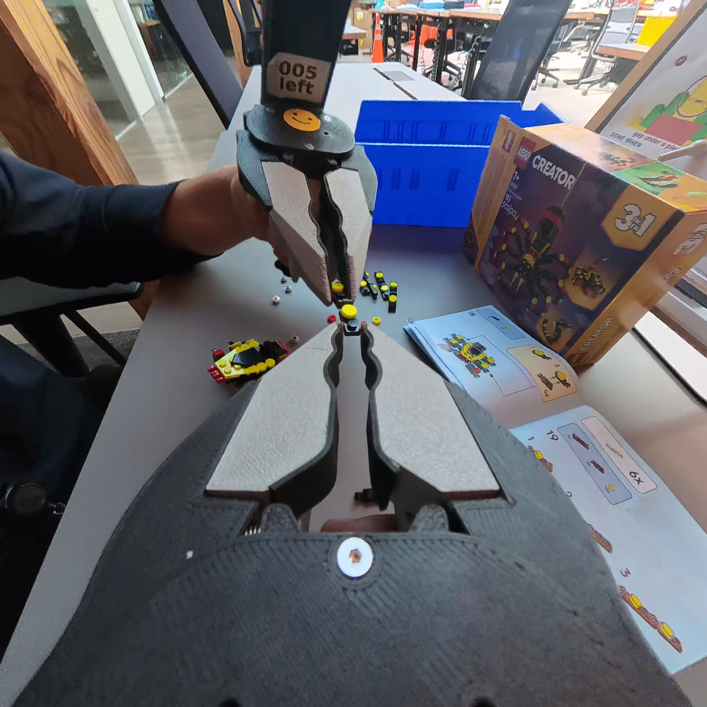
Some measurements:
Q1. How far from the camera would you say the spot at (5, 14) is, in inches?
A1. Roughly 23.2 in from the viewpoint.

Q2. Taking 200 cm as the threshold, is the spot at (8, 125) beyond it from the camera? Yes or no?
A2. no

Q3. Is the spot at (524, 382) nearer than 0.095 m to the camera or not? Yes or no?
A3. no

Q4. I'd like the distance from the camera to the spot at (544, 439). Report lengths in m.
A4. Depth: 0.219 m.

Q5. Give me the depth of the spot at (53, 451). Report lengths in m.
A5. Its depth is about 0.278 m.

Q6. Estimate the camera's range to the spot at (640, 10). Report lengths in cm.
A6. 327.2 cm from the camera.

